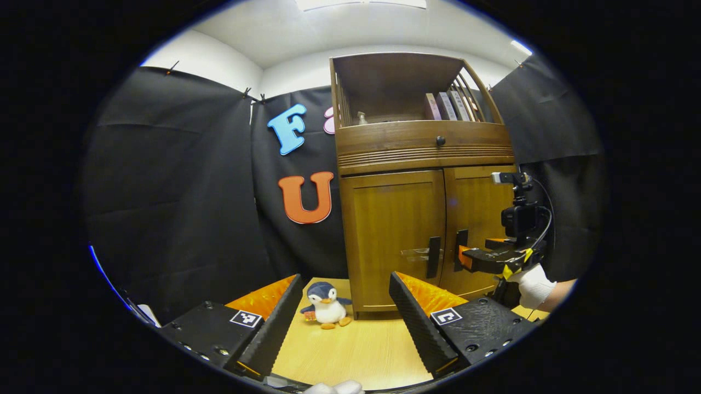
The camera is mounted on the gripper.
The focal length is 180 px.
### Let me know the depth of the small plush penguin at (327,305). Use centimetres.
46.7 centimetres.

### Let me know the depth of the spot at pixel (358,216). Use centimetres.
43.8 centimetres.

### Let me know the depth of the wooden shoe cabinet at (421,153). Use centimetres.
40.2 centimetres.

### Let me know the depth of the spot at pixel (464,163). Use centimetres.
38.2 centimetres.

### Let me know the depth of the knob at (440,140). Use centimetres.
38.1 centimetres.

